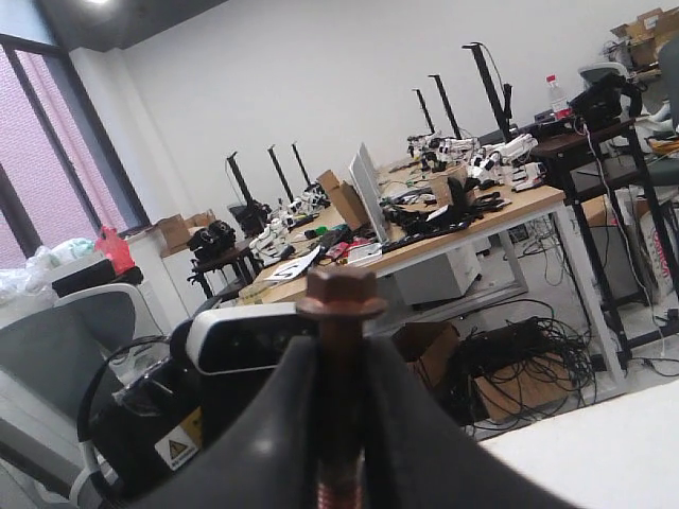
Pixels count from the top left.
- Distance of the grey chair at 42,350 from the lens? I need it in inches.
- 86.2 inches
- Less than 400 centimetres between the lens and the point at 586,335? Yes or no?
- yes
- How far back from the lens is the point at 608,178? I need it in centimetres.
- 183.8 centimetres
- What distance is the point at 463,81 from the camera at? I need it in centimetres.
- 446.8 centimetres
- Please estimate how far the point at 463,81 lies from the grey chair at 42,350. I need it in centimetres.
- 368.3 centimetres
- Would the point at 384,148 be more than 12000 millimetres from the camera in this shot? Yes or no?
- no
